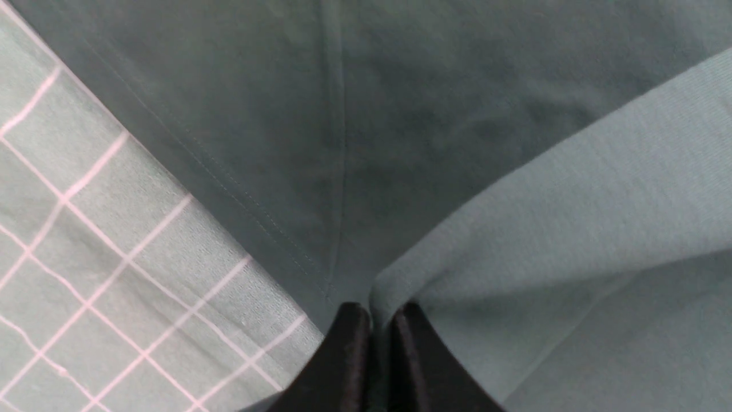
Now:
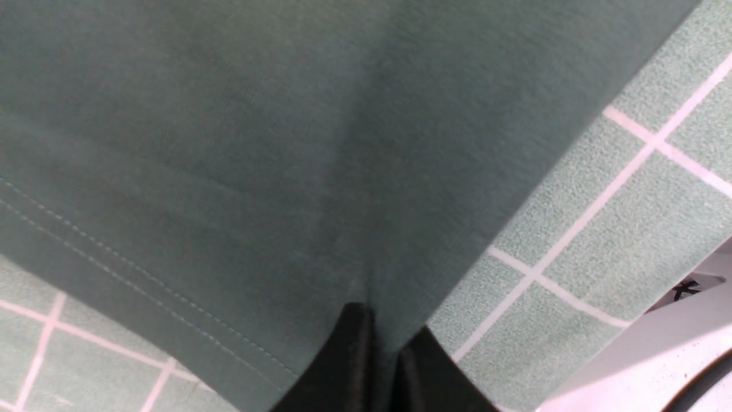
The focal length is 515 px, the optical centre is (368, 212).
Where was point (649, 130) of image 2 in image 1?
out of view
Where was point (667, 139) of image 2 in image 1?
out of view
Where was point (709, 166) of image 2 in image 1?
out of view
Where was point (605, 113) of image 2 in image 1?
out of view
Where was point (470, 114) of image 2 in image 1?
out of view
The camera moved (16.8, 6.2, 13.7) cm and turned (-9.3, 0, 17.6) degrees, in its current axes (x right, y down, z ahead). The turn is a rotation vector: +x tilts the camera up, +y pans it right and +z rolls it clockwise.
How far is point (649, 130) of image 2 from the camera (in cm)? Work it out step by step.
In image 1: out of view, so can't triangulate
Depth by eye: about 12.9 cm
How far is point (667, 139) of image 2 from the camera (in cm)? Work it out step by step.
In image 1: out of view, so can't triangulate
Depth by eye: about 13.0 cm
